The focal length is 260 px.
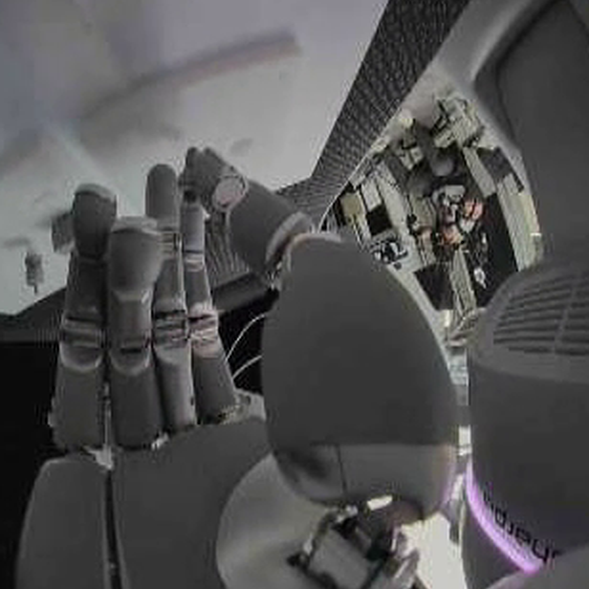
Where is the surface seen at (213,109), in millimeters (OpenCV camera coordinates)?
(-40, -78, 117)

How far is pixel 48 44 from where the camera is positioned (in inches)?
1.66

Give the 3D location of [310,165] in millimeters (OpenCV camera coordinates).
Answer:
(19, -103, 247)

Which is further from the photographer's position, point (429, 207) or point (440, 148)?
point (429, 207)

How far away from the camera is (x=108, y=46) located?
0.192ft

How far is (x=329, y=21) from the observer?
0.099m

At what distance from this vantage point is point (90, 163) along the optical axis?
3.95 inches

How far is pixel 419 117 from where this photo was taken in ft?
6.693

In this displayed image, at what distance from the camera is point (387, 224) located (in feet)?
4.515

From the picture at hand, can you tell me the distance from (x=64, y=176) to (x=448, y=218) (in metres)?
2.878

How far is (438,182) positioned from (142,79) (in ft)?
9.026

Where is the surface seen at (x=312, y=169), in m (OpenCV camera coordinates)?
(0.022, -0.104, 0.259)

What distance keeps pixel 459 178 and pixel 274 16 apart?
2814 millimetres

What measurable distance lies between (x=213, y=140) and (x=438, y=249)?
277.0cm

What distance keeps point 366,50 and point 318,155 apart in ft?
0.364

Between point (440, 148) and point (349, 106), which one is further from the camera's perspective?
point (440, 148)

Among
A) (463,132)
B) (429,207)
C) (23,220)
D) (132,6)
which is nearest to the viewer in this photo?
(132,6)

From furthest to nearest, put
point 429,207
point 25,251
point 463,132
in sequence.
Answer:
point 429,207
point 463,132
point 25,251

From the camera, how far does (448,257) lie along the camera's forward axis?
94.99 inches

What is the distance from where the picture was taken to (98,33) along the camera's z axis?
5.2 centimetres

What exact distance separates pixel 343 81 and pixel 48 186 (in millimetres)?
189

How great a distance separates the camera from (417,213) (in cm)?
242.5
